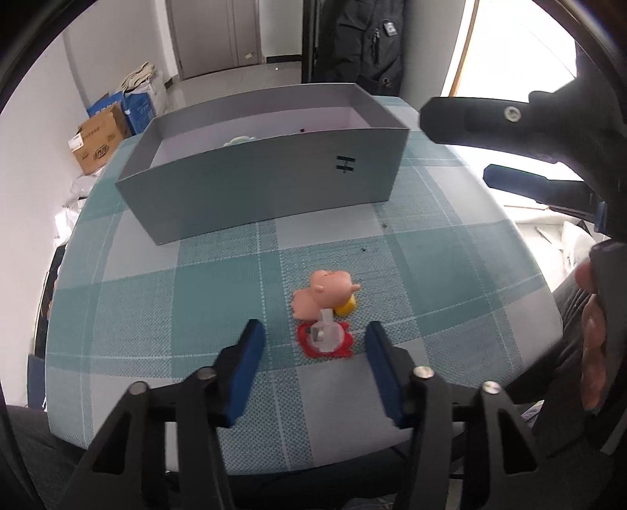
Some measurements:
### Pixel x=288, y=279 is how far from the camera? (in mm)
It's roughly 141 mm from the lens.

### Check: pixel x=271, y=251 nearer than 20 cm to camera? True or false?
True

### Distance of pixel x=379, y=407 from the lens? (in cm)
Estimated at 10.5 cm.

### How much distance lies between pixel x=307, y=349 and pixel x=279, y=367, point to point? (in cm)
They're about 1.7 cm apart.

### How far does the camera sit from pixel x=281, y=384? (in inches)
Pixel x=281, y=384 sits about 4.4 in away.

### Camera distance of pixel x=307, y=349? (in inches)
It's about 4.7 in away.

